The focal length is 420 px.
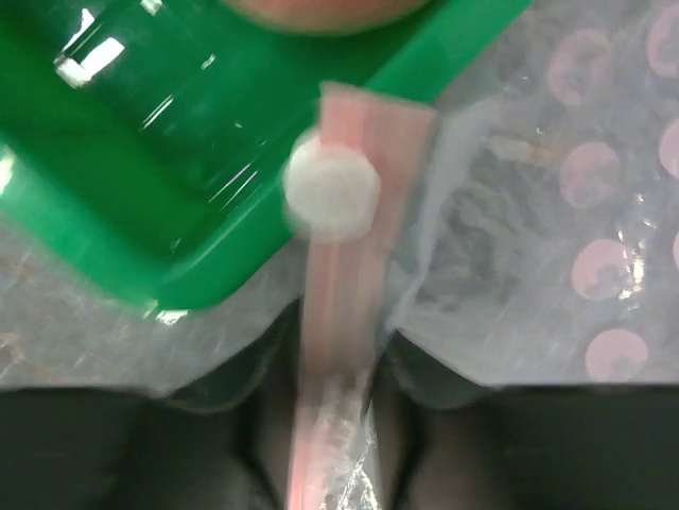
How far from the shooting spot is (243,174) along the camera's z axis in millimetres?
133

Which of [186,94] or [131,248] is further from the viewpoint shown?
[186,94]

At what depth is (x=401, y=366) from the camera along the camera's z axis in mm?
89

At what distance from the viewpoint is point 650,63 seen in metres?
0.153

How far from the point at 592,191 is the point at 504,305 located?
5.6 cm

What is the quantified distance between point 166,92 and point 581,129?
0.147 meters

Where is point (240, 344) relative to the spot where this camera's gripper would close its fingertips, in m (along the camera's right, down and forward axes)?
(-0.033, 0.011, 0.002)

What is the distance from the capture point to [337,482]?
16.7 cm

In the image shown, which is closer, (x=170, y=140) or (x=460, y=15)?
(x=460, y=15)

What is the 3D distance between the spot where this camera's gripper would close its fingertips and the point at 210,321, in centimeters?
4.3

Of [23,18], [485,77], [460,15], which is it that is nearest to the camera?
[460,15]

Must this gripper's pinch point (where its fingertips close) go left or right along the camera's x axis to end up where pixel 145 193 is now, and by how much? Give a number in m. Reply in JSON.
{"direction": "left", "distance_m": 0.046}

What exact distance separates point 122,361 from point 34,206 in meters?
0.089

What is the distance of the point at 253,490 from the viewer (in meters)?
0.067

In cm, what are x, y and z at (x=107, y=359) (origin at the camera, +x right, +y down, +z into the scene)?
(-8.0, 3.6, 14.4)

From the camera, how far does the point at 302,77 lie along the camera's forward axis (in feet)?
0.424

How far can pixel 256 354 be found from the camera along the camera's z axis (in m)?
0.097

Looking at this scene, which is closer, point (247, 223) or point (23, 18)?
point (247, 223)

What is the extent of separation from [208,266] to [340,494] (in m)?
0.133

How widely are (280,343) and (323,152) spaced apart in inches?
1.90

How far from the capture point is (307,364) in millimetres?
114

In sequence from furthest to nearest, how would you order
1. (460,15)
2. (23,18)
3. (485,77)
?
(485,77) → (23,18) → (460,15)

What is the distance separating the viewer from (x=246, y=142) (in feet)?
0.430

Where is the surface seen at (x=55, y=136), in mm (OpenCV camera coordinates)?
(-60, -25, 87)

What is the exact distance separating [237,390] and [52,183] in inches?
1.97

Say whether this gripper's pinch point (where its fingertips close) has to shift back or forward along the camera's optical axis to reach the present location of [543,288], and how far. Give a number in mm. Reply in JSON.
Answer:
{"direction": "forward", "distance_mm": 19}

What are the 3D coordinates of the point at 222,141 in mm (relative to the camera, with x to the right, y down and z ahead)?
(-36, -36, 130)
